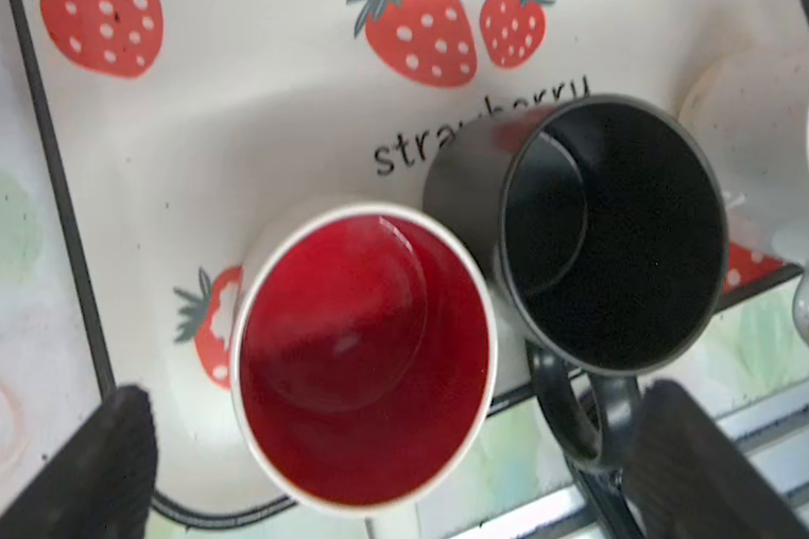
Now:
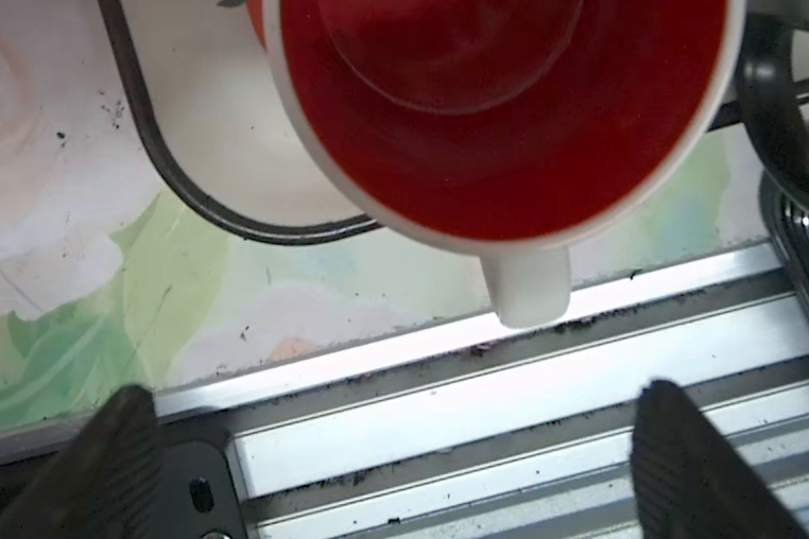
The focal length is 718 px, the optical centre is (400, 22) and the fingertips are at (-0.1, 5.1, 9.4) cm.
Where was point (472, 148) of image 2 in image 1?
[351, 437]
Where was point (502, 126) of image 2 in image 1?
[371, 420]
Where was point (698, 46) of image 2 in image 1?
[479, 357]
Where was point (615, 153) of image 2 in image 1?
[442, 437]
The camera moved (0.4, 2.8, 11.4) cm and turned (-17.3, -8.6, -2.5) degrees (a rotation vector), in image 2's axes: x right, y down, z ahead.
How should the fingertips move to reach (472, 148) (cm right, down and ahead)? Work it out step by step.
In image 1: (351, 437)
Lens distortion: small, but non-square pixels can throw off triangulation
Depth ≈ 18.0 cm
Right of the camera ≈ 1.8 cm
Down from the camera ≈ 3.0 cm
Offset = (right, down, depth) − fingertips = (1.8, 3.0, 18.0) − (-0.1, 5.1, 9.4) = (1.9, -2.1, 8.6) cm
Between the fingers? no
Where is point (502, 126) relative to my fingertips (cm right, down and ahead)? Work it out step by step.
In image 1: (371, 420)
Lens distortion: small, but non-square pixels can throw off triangulation
Depth ≈ 18.8 cm
Right of the camera = (x − centre x) × depth / focal length = (502 − 400) × 18.8 / 718 = 2.7 cm
Down from the camera = (y − centre y) × depth / focal length = (126 − 22) × 18.8 / 718 = 2.7 cm
Offset = (right, down, depth) − fingertips = (2.7, 2.7, 18.8) − (-0.1, 5.1, 9.4) = (2.8, -2.4, 9.4) cm
Between the fingers? no
